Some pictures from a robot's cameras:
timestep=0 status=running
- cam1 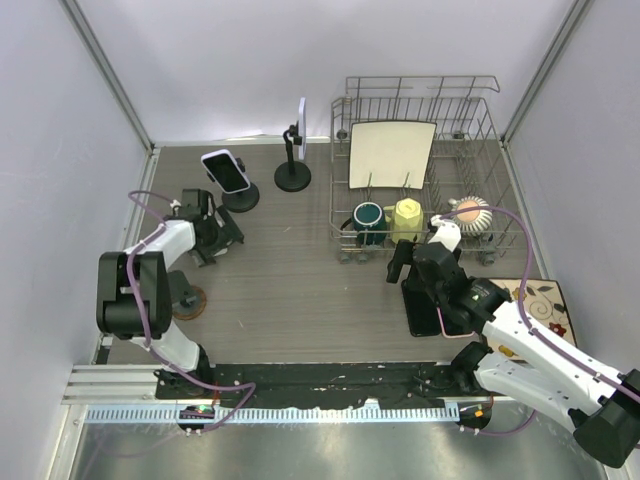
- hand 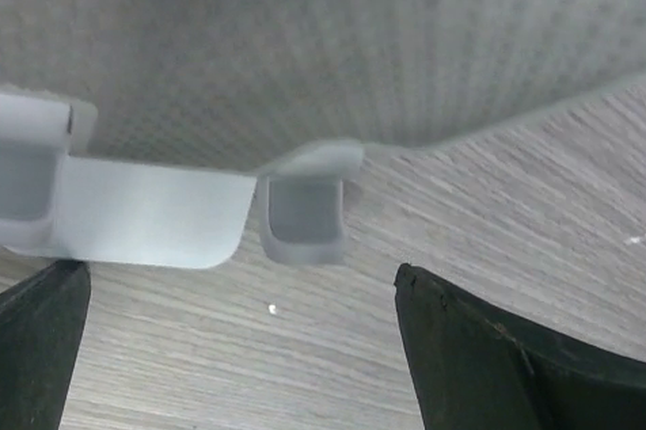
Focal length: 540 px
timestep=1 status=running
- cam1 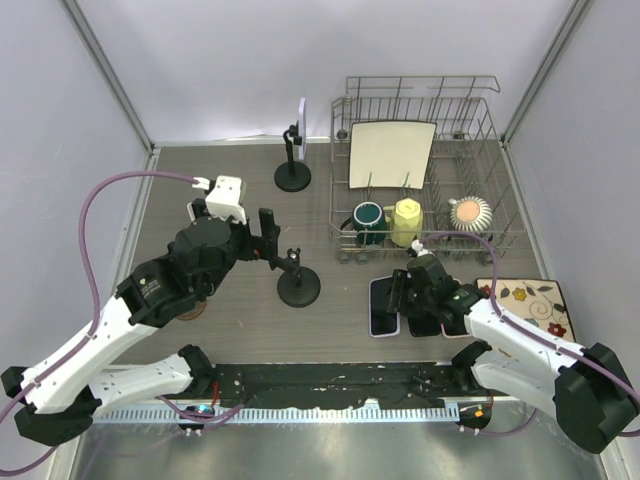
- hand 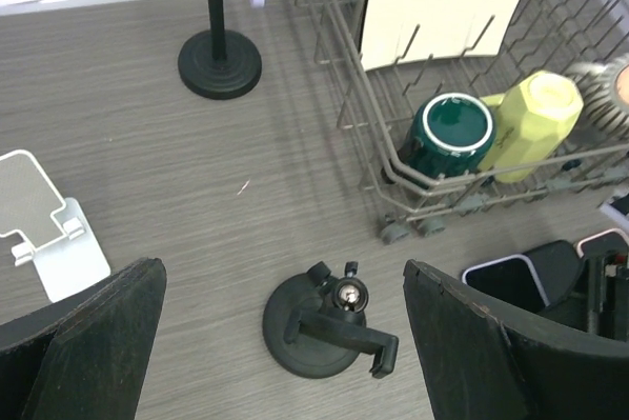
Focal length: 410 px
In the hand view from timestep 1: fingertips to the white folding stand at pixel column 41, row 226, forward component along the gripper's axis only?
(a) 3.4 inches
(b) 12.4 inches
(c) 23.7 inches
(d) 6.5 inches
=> d
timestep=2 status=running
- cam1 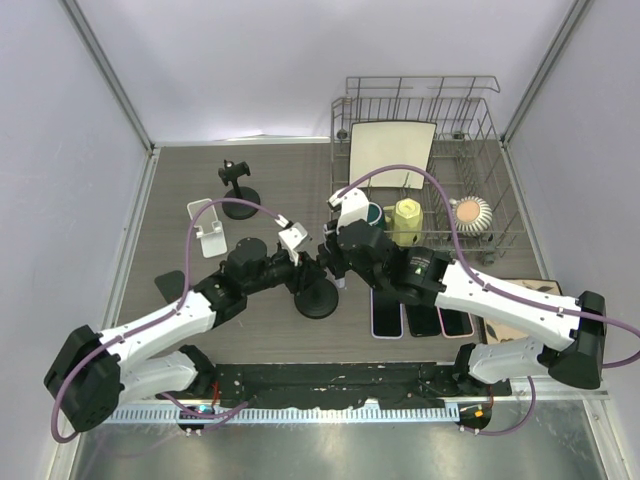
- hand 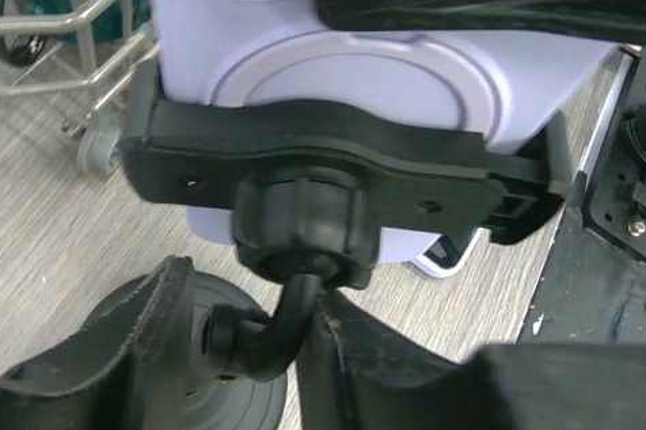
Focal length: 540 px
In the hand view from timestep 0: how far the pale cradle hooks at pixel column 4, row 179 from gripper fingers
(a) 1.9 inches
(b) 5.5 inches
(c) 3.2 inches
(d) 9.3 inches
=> c
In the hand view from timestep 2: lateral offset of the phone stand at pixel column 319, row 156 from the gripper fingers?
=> 0.6 inches to the right
